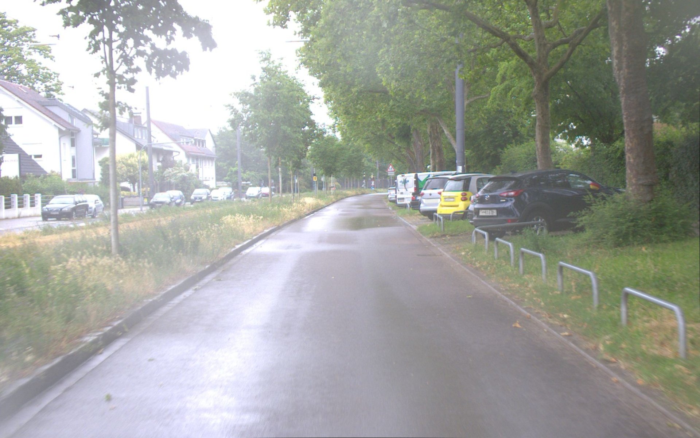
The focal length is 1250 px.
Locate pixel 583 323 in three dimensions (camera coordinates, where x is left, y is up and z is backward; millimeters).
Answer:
(-2295, -1050, -12159)

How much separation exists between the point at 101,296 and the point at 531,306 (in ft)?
15.7

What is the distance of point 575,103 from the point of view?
42.9m

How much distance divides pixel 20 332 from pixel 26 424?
7.85ft

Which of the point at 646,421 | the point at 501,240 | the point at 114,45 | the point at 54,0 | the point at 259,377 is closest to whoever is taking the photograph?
the point at 646,421

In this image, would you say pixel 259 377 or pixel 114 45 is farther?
pixel 114 45

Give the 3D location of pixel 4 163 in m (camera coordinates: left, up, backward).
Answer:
(18.88, 2.78, -68.68)

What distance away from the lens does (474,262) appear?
2119 cm

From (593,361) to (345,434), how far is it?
3460mm

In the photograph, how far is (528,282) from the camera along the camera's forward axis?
54.4ft

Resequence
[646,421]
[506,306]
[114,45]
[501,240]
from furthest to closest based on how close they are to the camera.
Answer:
1. [501,240]
2. [114,45]
3. [506,306]
4. [646,421]

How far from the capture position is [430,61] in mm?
38395

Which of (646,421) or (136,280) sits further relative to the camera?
(136,280)

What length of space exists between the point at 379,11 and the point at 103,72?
15.4 meters

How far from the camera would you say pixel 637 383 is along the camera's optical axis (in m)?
9.11

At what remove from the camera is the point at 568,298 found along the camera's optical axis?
13953mm

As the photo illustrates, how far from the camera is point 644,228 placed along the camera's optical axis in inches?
901

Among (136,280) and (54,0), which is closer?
(136,280)

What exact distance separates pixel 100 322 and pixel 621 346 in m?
4.83

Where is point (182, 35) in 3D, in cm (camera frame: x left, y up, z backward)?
(247, 266, -1871)

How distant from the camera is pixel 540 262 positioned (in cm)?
1950

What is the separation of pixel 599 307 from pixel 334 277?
6.28m

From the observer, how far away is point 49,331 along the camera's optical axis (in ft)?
32.9
